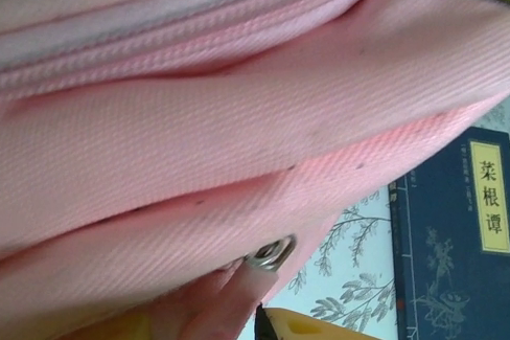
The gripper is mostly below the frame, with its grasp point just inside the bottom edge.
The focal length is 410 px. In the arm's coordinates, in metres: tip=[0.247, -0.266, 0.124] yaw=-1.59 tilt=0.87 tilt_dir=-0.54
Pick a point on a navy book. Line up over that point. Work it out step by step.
Navy book: pixel (457, 216)
Going straight down, the gripper lands at: (206, 326)
Offset right in the image ≈ 0.282 m
Offset up in the image ≈ 0.060 m
Image right, in the arm's axes = (cos(yaw), sin(yaw)) = (cos(-1.59), sin(-1.59)) = (-0.019, -1.000)
Image up, in the arm's axes = (-sin(yaw), cos(yaw)) = (1.000, -0.019)
Move = offset right · image right + offset up · image up = 0.282 · (-0.019, -1.000) + 0.060 · (1.000, -0.019) = (0.055, -0.283) m
New position = tip + move = (0.247, -0.266) + (0.055, -0.283) = (0.302, -0.549) m
Distance to move = √(0.055² + (-0.283)²) = 0.288 m
Lined up already (within 0.02 m)? 0.288 ≥ 0.02, so no
